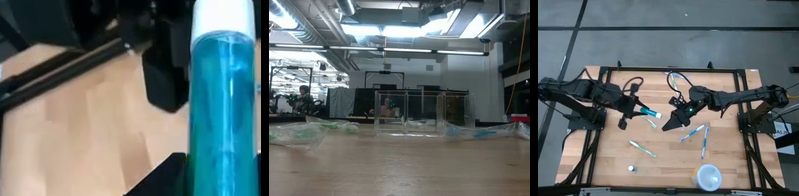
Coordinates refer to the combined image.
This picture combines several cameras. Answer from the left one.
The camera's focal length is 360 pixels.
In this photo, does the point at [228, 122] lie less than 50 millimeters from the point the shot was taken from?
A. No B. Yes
A. No

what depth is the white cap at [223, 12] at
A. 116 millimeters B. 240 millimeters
A. 116 millimeters

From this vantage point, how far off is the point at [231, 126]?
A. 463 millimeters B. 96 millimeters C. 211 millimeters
B. 96 millimeters

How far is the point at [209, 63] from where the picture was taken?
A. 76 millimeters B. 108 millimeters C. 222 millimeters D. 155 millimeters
B. 108 millimeters

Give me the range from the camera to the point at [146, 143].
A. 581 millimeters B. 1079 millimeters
A. 581 millimeters

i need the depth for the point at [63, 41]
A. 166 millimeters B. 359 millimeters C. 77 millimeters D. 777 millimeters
A. 166 millimeters

